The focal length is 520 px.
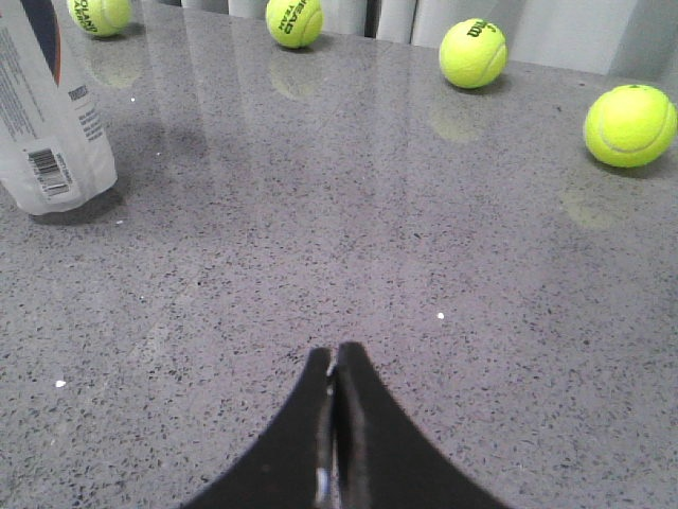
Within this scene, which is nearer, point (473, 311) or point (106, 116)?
point (473, 311)

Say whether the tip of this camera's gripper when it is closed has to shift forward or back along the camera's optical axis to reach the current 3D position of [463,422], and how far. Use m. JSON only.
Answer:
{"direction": "forward", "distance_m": 0.143}

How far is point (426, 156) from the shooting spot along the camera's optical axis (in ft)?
1.470

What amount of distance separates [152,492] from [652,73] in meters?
0.655

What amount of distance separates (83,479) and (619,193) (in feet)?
1.331

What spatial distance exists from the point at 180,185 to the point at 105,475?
0.227 meters

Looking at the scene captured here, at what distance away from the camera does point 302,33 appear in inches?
23.58

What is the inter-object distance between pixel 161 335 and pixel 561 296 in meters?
0.241

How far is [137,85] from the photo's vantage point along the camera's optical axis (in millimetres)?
535

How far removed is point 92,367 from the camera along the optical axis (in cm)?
27.7

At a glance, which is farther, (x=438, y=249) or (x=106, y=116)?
(x=106, y=116)

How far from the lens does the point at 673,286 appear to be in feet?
1.102

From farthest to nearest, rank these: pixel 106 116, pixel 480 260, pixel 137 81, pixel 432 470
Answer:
pixel 137 81, pixel 106 116, pixel 480 260, pixel 432 470

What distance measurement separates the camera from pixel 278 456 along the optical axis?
73 millimetres

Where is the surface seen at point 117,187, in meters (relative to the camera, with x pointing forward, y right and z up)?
(0.399, -0.166, 0.042)

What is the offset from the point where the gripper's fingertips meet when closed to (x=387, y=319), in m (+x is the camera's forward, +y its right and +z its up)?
(0.191, 0.027, -0.014)

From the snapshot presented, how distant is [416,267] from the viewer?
34.2 cm

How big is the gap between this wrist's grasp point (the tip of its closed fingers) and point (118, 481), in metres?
0.170

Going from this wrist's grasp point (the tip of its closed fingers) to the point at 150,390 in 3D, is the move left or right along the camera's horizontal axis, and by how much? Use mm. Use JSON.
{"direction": "left", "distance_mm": 97}

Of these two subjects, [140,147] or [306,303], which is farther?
[140,147]

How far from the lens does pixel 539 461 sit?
245mm

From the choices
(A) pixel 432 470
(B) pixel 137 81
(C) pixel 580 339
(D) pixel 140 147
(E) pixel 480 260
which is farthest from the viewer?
(B) pixel 137 81

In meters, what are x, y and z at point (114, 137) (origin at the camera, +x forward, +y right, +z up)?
(0.456, -0.192, 0.091)

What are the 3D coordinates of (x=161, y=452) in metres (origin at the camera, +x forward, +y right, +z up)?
(0.244, -0.081, -0.097)

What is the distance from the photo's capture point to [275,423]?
8.2cm

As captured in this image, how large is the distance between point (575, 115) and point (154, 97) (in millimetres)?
414

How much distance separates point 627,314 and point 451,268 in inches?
4.18
